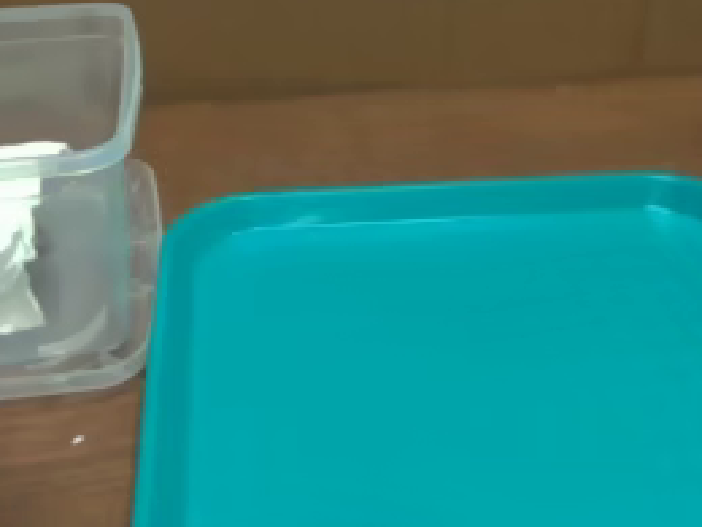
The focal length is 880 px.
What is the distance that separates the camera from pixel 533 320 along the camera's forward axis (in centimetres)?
39.9

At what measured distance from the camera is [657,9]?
2.034ft

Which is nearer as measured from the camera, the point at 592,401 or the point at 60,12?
the point at 592,401

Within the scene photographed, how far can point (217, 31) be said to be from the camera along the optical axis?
57.7cm

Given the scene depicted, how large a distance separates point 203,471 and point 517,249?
0.204 meters

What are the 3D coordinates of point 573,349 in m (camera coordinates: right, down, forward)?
(0.094, 0.036, 0.384)

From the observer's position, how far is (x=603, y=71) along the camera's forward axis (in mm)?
641

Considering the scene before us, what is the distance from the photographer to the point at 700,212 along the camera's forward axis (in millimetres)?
470

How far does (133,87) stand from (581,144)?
30.6cm

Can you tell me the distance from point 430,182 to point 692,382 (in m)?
0.170

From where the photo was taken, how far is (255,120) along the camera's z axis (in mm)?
575

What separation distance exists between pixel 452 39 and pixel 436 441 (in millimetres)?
353

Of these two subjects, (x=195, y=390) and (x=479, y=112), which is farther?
(x=479, y=112)

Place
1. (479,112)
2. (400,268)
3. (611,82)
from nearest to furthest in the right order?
1. (400,268)
2. (479,112)
3. (611,82)

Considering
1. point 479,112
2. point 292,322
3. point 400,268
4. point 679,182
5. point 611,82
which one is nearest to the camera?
point 292,322

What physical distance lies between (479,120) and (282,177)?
149 millimetres

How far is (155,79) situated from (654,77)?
0.362 metres

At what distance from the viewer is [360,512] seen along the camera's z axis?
308 mm

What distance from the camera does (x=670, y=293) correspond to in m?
0.419

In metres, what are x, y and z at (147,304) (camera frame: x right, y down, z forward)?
(-0.094, 0.018, 0.399)

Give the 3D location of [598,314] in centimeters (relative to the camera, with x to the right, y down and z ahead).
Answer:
(11.1, 2.2, 40.4)

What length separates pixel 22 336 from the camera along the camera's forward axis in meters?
0.358

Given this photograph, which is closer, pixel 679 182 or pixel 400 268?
pixel 400 268
